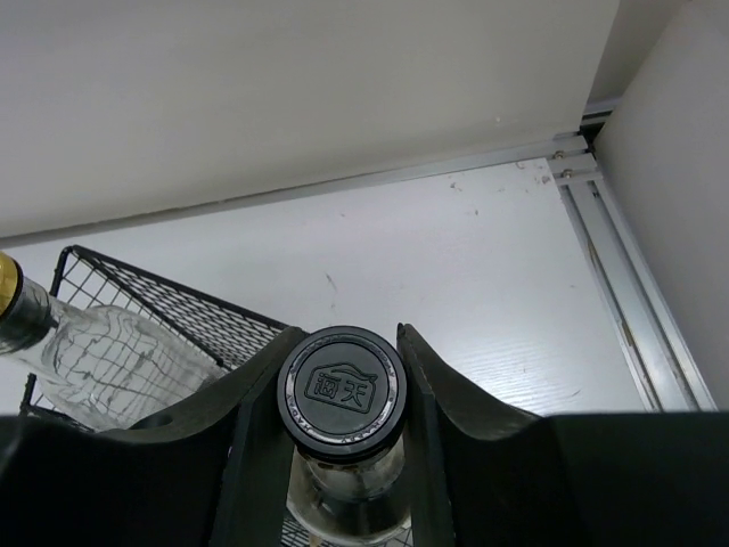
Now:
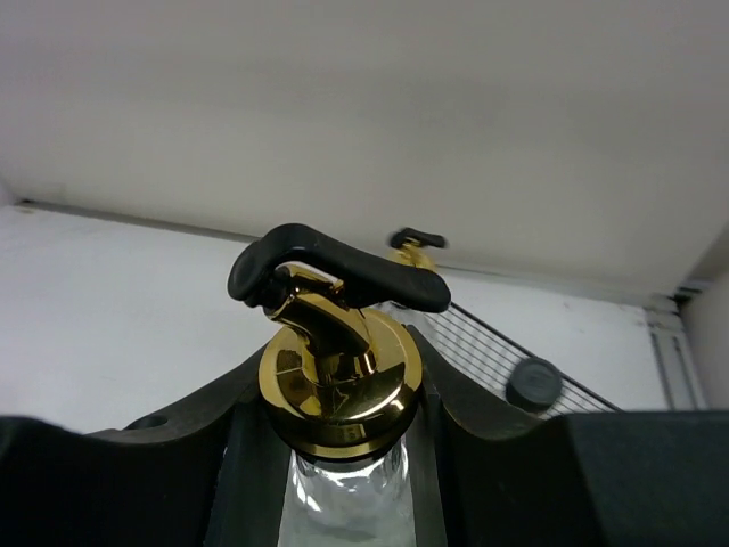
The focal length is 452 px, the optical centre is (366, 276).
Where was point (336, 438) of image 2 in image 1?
moved
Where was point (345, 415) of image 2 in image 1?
moved
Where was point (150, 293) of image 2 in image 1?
out of view
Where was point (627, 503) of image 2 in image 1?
on the gripper
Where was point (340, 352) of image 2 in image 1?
moved
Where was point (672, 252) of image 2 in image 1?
[561, 74]
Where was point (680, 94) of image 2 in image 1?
out of view
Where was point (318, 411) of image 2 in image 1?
moved
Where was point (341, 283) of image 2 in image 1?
moved
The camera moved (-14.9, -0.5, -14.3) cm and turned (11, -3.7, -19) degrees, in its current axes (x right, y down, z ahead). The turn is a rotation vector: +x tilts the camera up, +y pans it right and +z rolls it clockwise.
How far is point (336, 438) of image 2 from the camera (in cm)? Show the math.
In image 1: it moved, so can't triangulate
Depth by eye ≈ 9.7 cm
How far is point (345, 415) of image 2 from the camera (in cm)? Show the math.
In image 1: it moved, so can't triangulate
Depth by eye ≈ 9.7 cm
